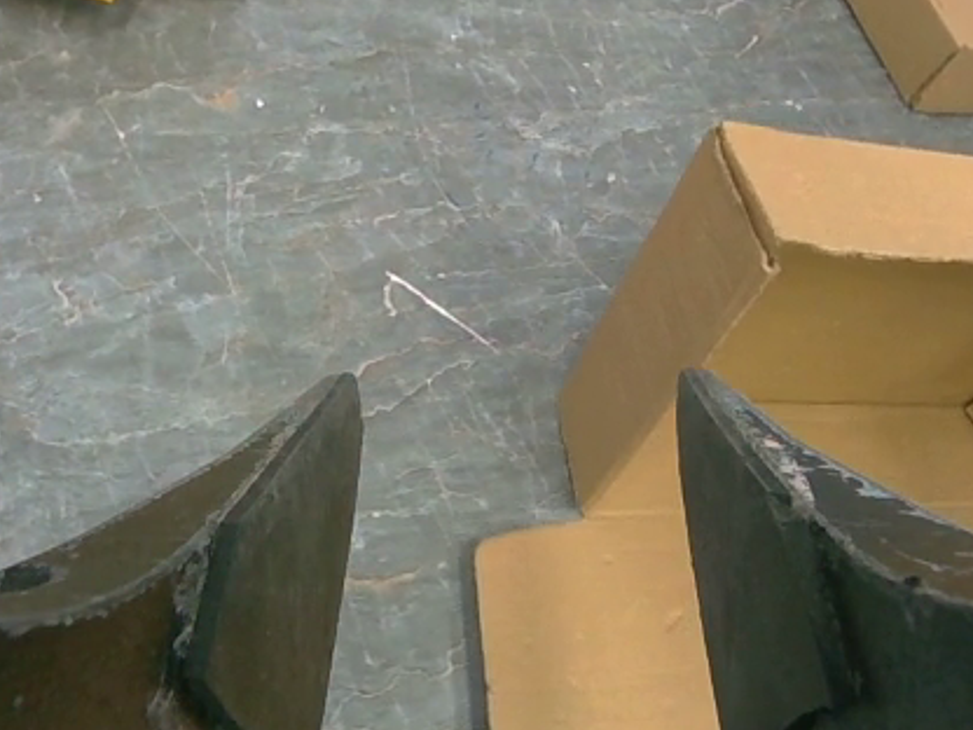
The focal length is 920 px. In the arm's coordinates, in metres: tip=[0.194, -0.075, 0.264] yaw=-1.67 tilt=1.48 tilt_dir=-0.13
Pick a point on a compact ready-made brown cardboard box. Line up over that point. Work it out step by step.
Compact ready-made brown cardboard box: at (920, 310)
Spot straight below the gripper: (308, 682)
Offset right in the image ~ 0.246 m
Offset up in the image ~ 0.154 m
Image right, in the arm's axes = (cos(yaw), sin(yaw)) = (cos(-1.67), sin(-1.67)) = (-0.099, -0.995)
Image up, in the arm's axes = (-sin(yaw), cos(yaw)) = (0.995, -0.099)
Move = offset right * image right + offset up * image up = 0.246 * (-0.099, -0.995) + 0.154 * (0.995, -0.099) = (0.129, -0.260) m
Goal = tip + move = (0.194, -0.075) + (0.129, -0.260) = (0.323, -0.335) m
Distance to move = sqrt(0.129**2 + (-0.260)**2) = 0.290 m
Already lined up (within 0.02 m)? 0.290 >= 0.02, so no
